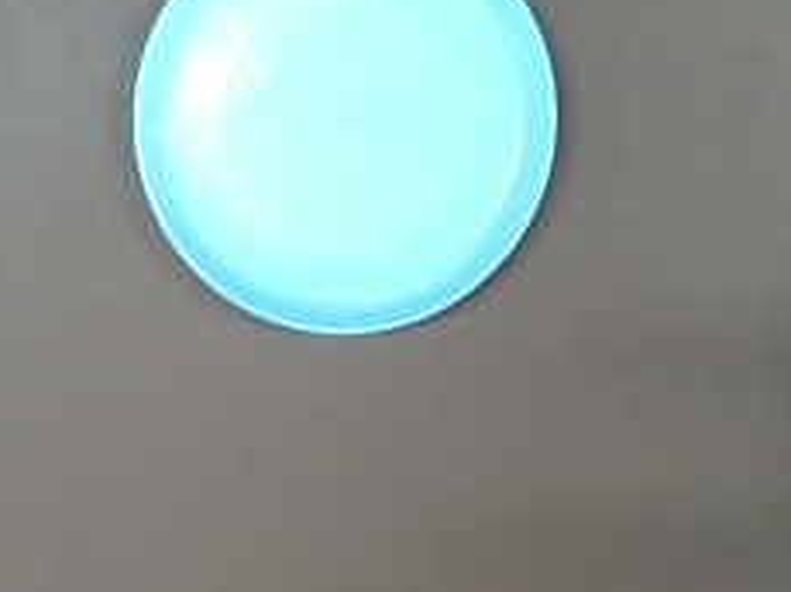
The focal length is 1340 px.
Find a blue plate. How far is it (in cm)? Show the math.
Position in the image: (345, 94)
Edges: (135, 118), (555, 118)
Apparent span = 555 - 135 = 420 px
True span: about 18.5 cm
Distance = focal length * true span / apparent span = 1340 * 18.5 / 420 = 59.0 cm
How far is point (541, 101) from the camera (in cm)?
58.0
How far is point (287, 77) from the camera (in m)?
0.588
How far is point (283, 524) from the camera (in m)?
0.638
